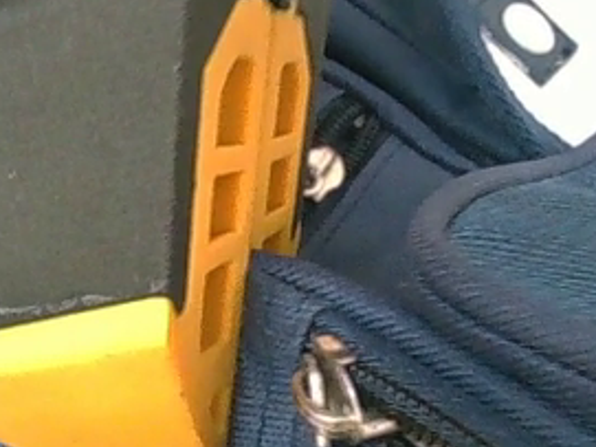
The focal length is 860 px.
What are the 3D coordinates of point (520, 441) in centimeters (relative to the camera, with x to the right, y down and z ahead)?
(2.5, 2.5, 9.5)

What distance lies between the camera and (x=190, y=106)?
83 millimetres

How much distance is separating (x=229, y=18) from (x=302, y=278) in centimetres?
3.2

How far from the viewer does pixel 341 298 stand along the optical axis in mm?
102

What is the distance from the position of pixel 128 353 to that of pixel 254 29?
0.123 feet

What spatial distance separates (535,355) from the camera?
0.312 feet

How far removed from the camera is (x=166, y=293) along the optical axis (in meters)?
0.085

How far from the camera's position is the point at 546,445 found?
3.72 inches

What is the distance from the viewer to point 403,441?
10.0 centimetres

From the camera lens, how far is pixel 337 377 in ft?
0.329

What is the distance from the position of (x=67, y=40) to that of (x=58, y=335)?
0.093 ft

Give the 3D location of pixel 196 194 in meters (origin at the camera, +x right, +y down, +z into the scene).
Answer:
(-0.010, -0.003, 0.087)

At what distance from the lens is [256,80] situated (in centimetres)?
9.8

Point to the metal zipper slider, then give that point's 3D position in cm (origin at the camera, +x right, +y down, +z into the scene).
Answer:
[330, 390], at (0.4, 2.0, 10.0)
